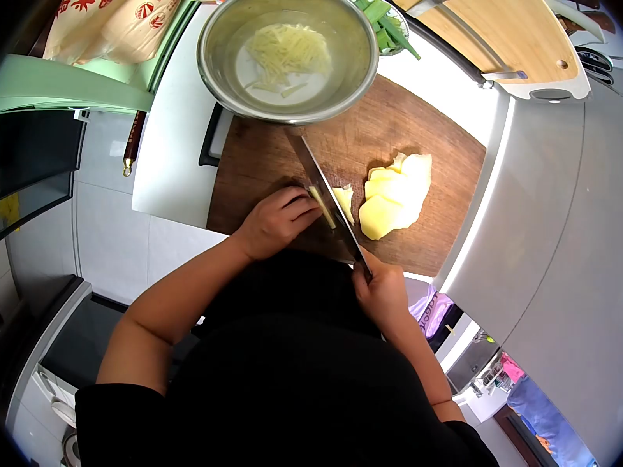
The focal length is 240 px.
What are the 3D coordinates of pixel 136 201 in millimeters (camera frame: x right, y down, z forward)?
(-285, -55, 310)

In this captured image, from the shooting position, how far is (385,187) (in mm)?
315

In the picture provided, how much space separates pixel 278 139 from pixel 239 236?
13.8cm

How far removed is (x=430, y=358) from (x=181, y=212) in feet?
1.362

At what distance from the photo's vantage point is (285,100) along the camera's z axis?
0.277 m

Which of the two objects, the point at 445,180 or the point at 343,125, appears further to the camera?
the point at 445,180

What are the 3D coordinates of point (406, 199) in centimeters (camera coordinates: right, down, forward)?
(13.4, -4.9, 32.0)

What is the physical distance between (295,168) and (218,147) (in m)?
0.119

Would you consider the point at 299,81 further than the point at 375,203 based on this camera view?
No

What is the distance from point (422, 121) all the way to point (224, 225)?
344mm

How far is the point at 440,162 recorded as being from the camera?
13.94 inches

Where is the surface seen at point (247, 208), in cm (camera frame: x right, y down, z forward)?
(-8.7, -3.5, 32.1)

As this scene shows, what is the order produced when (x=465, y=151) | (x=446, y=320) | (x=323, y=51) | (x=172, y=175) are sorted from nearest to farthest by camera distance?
(x=323, y=51)
(x=172, y=175)
(x=465, y=151)
(x=446, y=320)

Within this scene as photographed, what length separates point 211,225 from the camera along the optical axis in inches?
12.78

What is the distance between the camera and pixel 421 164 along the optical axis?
0.311 meters

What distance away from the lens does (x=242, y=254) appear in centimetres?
29.8

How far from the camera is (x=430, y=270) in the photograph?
1.446 feet

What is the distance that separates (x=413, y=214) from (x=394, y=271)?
11.4cm

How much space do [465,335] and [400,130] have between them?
1.690 metres

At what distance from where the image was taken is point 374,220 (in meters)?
0.342

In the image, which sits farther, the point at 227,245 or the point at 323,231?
the point at 323,231

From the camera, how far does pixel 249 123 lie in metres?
0.281

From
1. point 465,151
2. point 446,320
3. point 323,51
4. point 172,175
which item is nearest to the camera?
point 323,51
